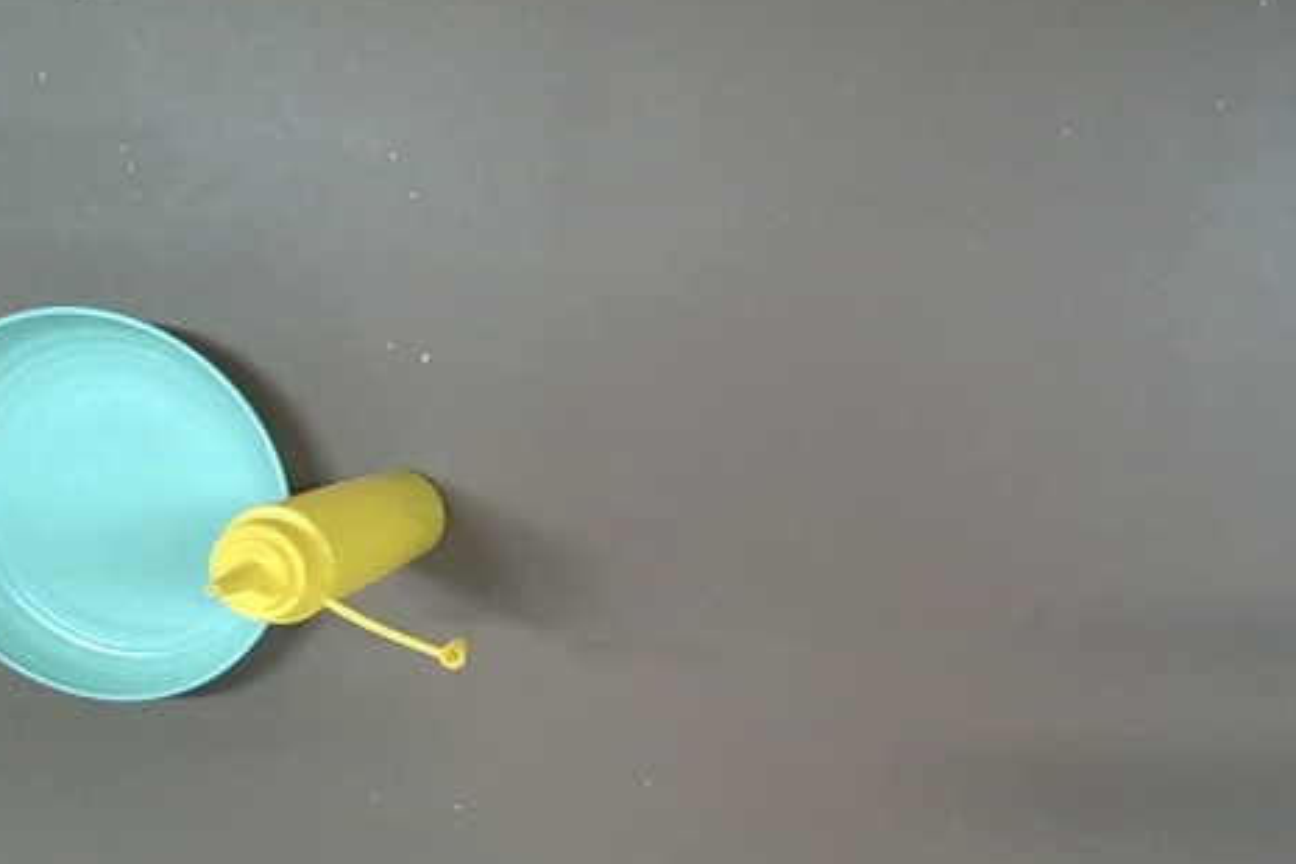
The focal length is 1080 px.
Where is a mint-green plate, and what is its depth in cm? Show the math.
Pixel: (82, 458)
Endpoints: (57, 686), (118, 317)
Size in pixels = √((118 - 57)² + (686 - 317)²) = 374 px
True size ≈ 19.6 cm
Distance from the camera = focal length × true size / size in pixels = 1080 × 19.6 / 374 = 56.6 cm
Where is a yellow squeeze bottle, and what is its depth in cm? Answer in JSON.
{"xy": [285, 558], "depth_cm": 41.0}
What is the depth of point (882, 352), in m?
0.528
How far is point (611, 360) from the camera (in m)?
0.533
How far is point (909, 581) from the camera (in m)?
0.553
